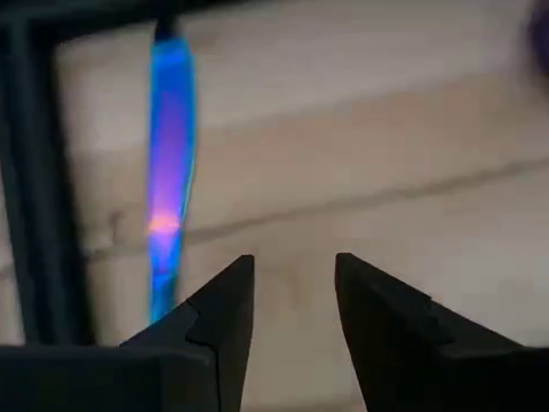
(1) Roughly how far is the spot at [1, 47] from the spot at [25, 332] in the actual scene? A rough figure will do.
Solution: about 12 centimeters
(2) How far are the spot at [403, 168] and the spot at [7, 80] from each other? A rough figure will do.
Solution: about 17 centimeters
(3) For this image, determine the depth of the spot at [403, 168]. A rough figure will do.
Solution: about 16 centimeters
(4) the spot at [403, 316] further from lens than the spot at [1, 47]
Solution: no
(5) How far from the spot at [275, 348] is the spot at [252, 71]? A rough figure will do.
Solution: about 12 centimeters
